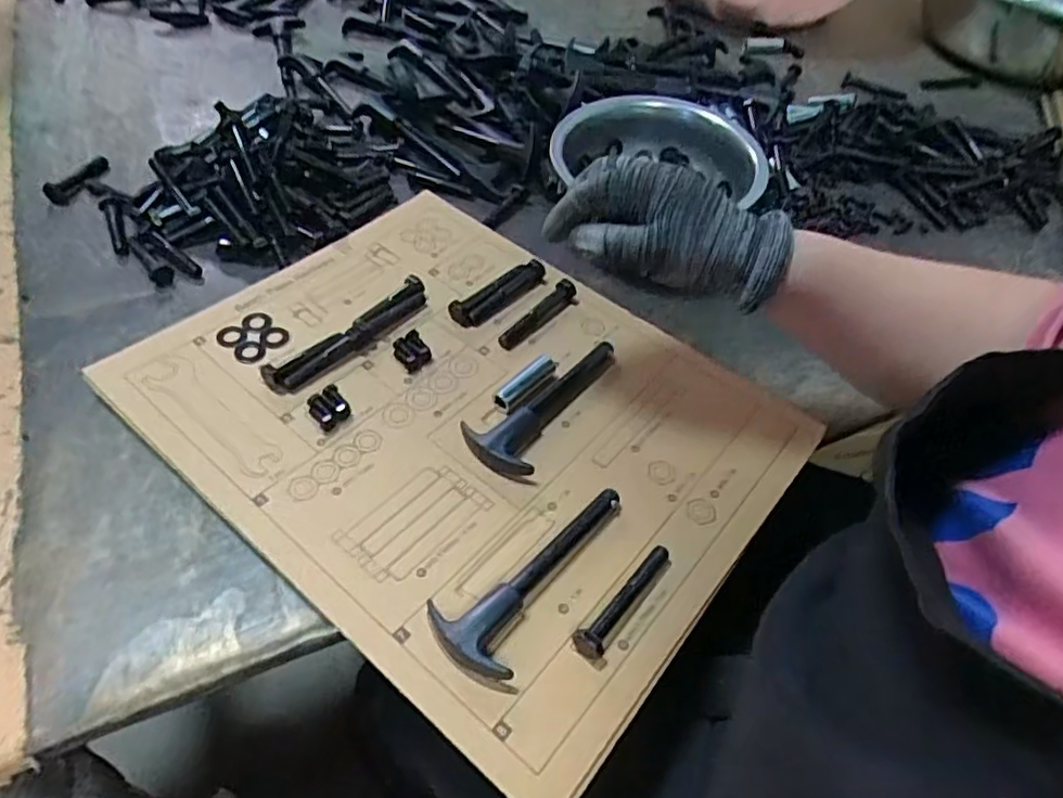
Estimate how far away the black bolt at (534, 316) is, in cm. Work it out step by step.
Edges: (504, 349), (574, 284)
True span ≈ 7.0 cm
Span in the image = √((574 − 504)² + (349 − 284)²) = 96 px
Focal length ≈ 680 px
Depth = focal length × true span / span in the image = 680 × 7.0 / 96 = 49.6 cm
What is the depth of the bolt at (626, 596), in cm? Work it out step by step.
Edges: (669, 556), (578, 653)
True span ≈ 7.1 cm
Span in the image = √((669 − 578)² + (653 − 556)²) = 133 px
Depth = focal length × true span / span in the image = 680 × 7.1 / 133 = 36.3 cm
